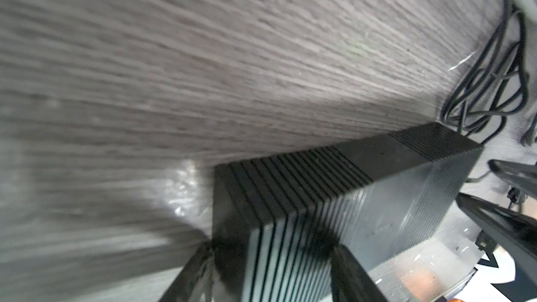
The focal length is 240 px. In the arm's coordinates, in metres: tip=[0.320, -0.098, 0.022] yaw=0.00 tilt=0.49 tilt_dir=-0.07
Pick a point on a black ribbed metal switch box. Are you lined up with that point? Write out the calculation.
Black ribbed metal switch box: pixel (367, 194)
Where the gripper would land: (267, 262)
Offset right in the image ≈ 0.036 m
Offset up in the image ≈ 0.027 m
Image right, in the arm's axes = (cos(yaw), sin(yaw)) = (cos(0.00), sin(0.00)) = (1.000, 0.000)
Image up, in the arm's axes = (-sin(yaw), cos(yaw)) = (0.000, 1.000)
Move = offset right × image right + offset up × image up = 0.036 × (1.000, 0.000) + 0.027 × (0.000, 1.000) = (0.036, 0.027) m
New position = tip + move = (0.320, -0.098) + (0.036, 0.027) = (0.356, -0.071) m
Distance to move = √(0.036² + 0.027²) = 0.045 m
Lined up (within 0.02 m)? 0.045 ≥ 0.02, so no
